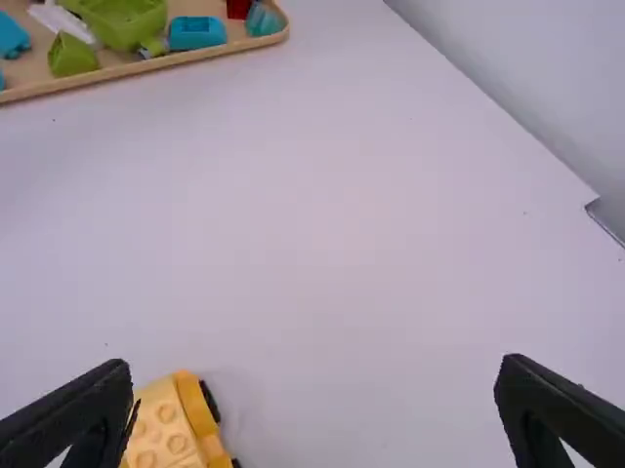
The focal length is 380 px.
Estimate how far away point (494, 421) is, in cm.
24.9
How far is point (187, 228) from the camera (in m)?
0.30
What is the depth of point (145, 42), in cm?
38.1
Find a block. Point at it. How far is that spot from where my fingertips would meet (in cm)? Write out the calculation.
Where the fingertips would meet: pixel (316, 378), depth ≈ 9.5 cm
Block: pixel (70, 56), depth ≈ 35.8 cm
Forward = object depth - fingertip depth = 35.8 - 9.5 = 26.3 cm
Right of the fingertips ≈ -23.0 cm
Down from the fingertips ≈ -20.8 cm
Total distance = √(forward² + right² + down²) = √(26.3² + (-23.0)² + (-20.8)²) = 40.7 cm
